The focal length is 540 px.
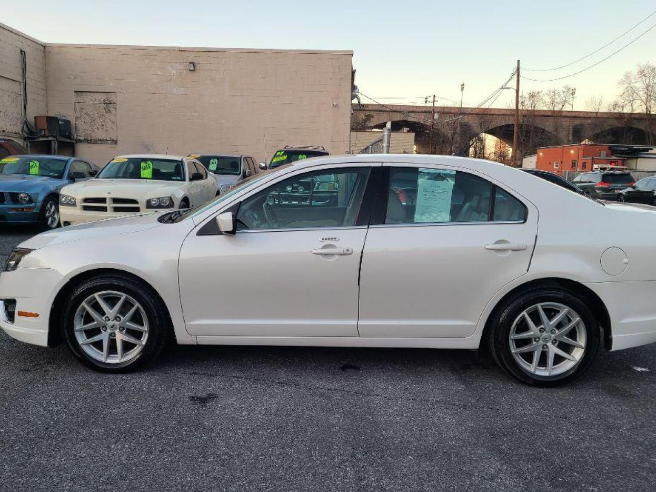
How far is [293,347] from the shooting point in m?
4.56

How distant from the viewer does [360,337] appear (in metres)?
3.81

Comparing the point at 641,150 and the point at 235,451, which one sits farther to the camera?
the point at 641,150

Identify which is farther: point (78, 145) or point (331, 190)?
point (78, 145)

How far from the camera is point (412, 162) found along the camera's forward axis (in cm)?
393

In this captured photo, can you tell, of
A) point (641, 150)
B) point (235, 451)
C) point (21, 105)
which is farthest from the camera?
point (641, 150)

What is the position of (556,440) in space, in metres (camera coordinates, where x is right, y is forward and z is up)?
(1.31, 3.06, -1.11)

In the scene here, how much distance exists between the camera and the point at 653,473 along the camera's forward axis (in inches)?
108

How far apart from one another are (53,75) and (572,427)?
24.9 m

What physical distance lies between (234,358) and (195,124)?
2034 centimetres

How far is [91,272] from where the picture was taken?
3830 millimetres

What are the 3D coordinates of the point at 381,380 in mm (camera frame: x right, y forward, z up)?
(384, 3863, -969)

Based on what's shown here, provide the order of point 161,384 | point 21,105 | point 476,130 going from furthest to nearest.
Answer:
point 476,130
point 21,105
point 161,384

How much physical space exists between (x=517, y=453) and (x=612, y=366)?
1833 mm

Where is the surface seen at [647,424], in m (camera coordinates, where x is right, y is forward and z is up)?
(1.96, 3.29, -1.10)

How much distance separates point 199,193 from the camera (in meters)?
10.1

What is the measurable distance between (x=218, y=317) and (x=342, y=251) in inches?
39.5

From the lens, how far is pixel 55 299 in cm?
382

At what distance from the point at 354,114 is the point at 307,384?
49233 millimetres

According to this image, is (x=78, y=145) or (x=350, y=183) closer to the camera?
(x=350, y=183)

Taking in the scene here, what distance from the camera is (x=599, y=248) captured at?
3684 mm

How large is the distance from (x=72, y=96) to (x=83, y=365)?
73.0ft

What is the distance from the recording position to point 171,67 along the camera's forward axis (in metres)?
22.7
